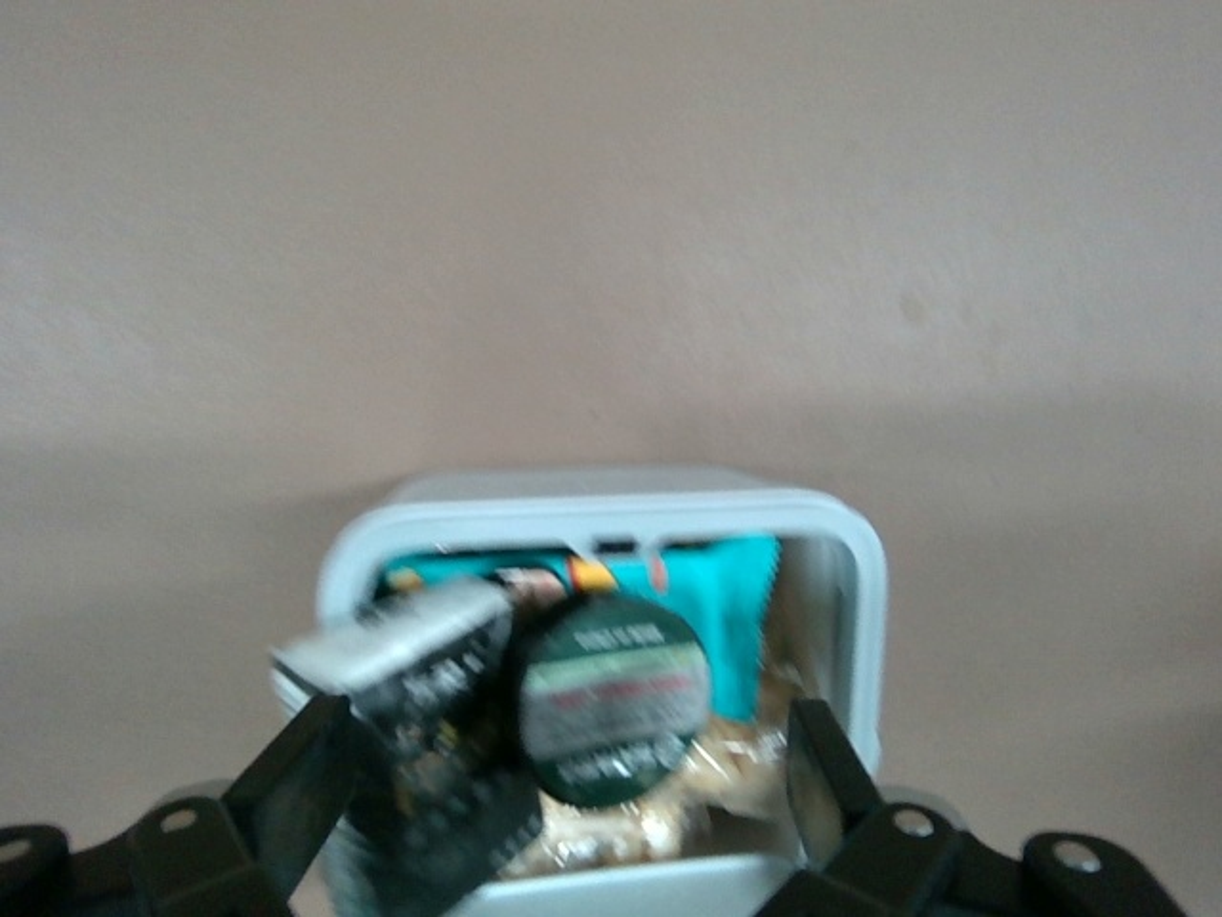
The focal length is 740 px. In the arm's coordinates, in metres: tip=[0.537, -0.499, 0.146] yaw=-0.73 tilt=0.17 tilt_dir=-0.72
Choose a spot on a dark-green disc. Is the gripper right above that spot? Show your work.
Dark-green disc: pixel (611, 696)
Spot straight below the gripper: (563, 716)
Offset right in the picture ≈ 0.013 m
Offset up in the picture ≈ 0.002 m
Picture right, in the arm's axes = (cos(yaw), sin(yaw)) = (cos(-0.73), sin(-0.73)) = (0.745, -0.667)
Picture up, in the arm's axes = (-sin(yaw), cos(yaw)) = (0.667, 0.745)
Move = offset right · picture right + offset up · picture up = 0.013 · (0.745, -0.667) + 0.002 · (0.667, 0.745) = (0.011, -0.007) m
Target = tip + move = (0.537, -0.499) + (0.011, -0.007) = (0.548, -0.506) m
Length of the move = √(0.011² + (-0.007)²) = 0.013 m
Lined up (within 0.02 m)? 0.013 < 0.02, so yes
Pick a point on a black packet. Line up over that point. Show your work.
Black packet: pixel (430, 747)
Spot straight below the gripper: (563, 716)
Offset right in the picture ≈ -0.031 m
Offset up in the picture ≈ -0.002 m
Picture right, in the arm's axes = (cos(yaw), sin(yaw)) = (cos(-0.73), sin(-0.73)) = (0.745, -0.667)
Picture up, in the arm's axes = (-sin(yaw), cos(yaw)) = (0.667, 0.745)
Move = offset right · picture right + offset up · picture up = -0.031 · (0.745, -0.667) + (-0.002) · (0.667, 0.745) = (-0.024, 0.019) m
Target = tip + move = (0.537, -0.499) + (-0.024, 0.019) = (0.513, -0.480) m
Length of the move = √((-0.024)² + 0.019²) = 0.031 m
Lined up to begin with (within 0.02 m)? 0.031 ≥ 0.02, so no
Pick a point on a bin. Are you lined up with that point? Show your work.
Bin: pixel (848, 572)
Spot straight below the gripper: (563, 716)
Offset right in the picture ≈ 0.082 m
Offset up in the picture ≈ 0.028 m
Picture right, in the arm's axes = (cos(yaw), sin(yaw)) = (cos(-0.73), sin(-0.73)) = (0.745, -0.667)
Picture up, in the arm's axes = (-sin(yaw), cos(yaw)) = (0.667, 0.745)
Move = offset right · picture right + offset up · picture up = 0.082 · (0.745, -0.667) + 0.028 · (0.667, 0.745) = (0.080, -0.034) m
Target = tip + move = (0.537, -0.499) + (0.080, -0.034) = (0.617, -0.533) m
Length of the move = √(0.080² + (-0.034)²) = 0.087 m
Lined up (within 0.02 m)? 0.087 ≥ 0.02, so no
